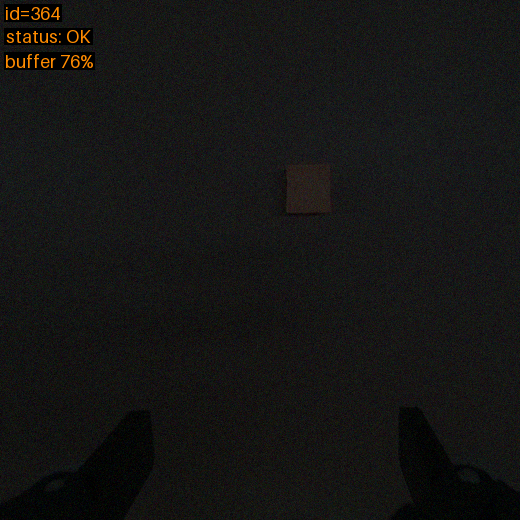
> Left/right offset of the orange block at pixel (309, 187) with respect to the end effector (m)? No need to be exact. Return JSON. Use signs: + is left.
{"left_m": -0.02}
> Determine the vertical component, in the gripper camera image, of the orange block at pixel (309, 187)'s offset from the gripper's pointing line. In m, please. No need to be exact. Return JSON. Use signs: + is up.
{"up_m": 0.11}
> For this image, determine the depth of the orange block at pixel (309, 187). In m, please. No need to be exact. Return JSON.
{"estimate_m": 0.57}
